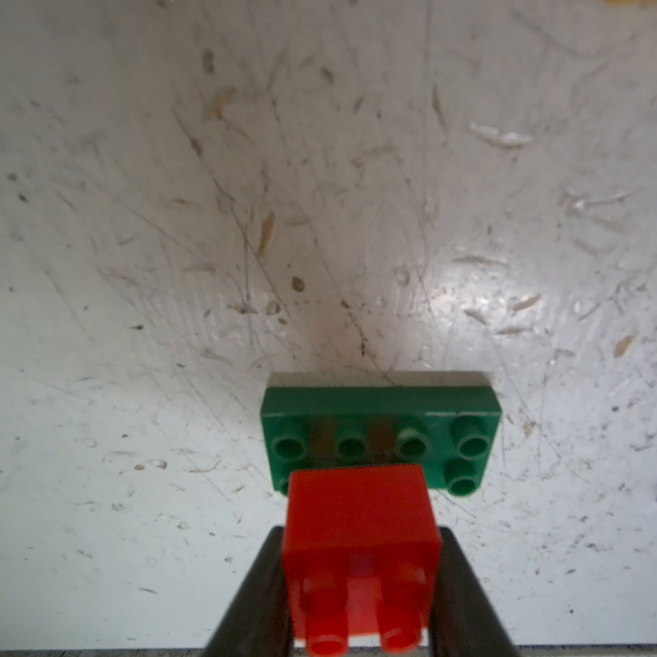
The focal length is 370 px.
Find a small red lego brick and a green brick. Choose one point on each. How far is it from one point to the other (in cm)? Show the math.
Small red lego brick: at (361, 551), depth ≈ 7.2 cm
Green brick: at (327, 427), depth ≈ 9.8 cm
Difference across the image ≈ 1.9 cm
Depth difference = 9.8 − 7.2 = 2.6 cm
Total distance = √(difference across the image² + depth difference²) = √(1.9² + 2.6²) = 3.2 cm
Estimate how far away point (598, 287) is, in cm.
8.9
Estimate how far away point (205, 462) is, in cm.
11.9
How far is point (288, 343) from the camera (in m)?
0.095
